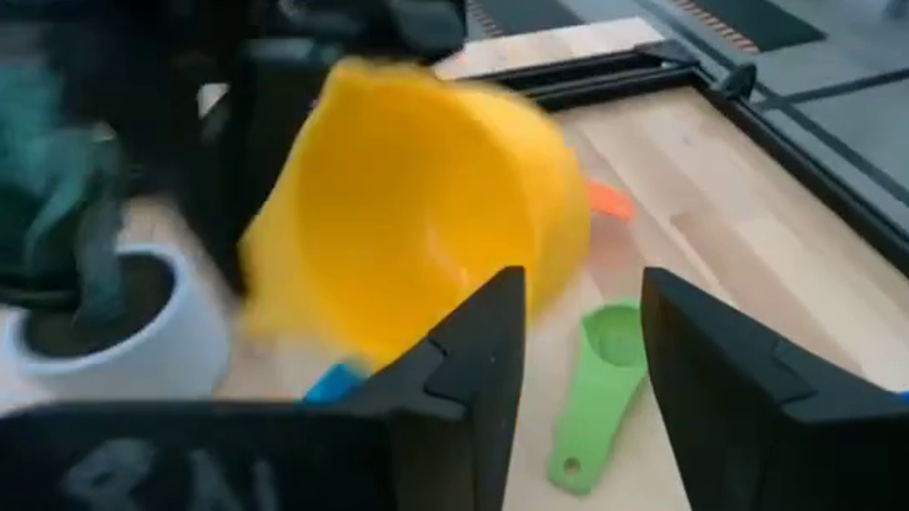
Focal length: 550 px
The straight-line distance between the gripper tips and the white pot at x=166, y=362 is 32 centimeters.
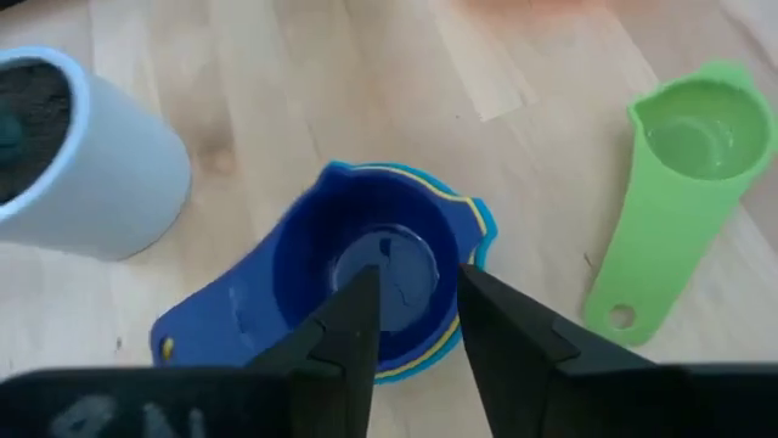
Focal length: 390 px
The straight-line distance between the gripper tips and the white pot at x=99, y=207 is 18 centimeters.
